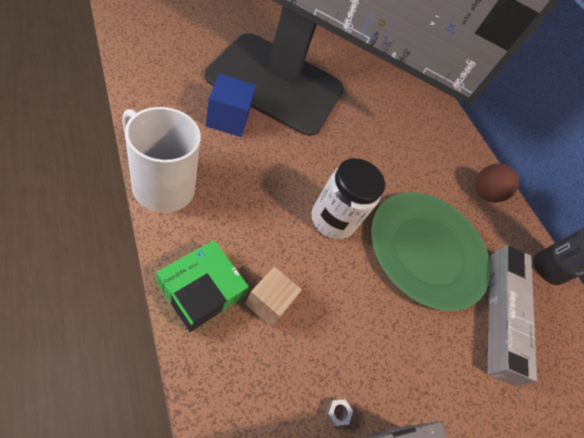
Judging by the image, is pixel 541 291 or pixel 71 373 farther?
pixel 71 373

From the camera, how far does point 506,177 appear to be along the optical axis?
65.0 cm

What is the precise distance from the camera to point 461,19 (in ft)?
1.69

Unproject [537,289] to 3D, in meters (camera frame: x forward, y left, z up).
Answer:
(0.630, -0.391, -0.113)

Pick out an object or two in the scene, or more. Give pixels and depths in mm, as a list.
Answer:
- box [511, 318]: 539 mm
- jar [348, 198]: 494 mm
- monitor [388, 30]: 562 mm
- nut [345, 410]: 452 mm

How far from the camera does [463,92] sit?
22.98 inches

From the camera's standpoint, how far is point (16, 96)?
1.43 meters

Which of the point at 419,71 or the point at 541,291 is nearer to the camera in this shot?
the point at 419,71

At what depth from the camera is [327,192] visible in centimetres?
52.2

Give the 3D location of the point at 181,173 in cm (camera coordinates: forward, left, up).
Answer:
(46.7, 13.1, 5.3)

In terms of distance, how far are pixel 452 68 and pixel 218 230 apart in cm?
40.1

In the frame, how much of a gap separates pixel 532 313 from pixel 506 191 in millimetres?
205

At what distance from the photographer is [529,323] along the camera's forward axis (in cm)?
54.3

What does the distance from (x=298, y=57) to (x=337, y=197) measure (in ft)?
0.97

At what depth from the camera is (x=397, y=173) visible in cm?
67.9

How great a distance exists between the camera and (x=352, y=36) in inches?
23.23

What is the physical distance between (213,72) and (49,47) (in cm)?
131.7

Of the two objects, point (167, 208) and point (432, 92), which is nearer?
point (167, 208)
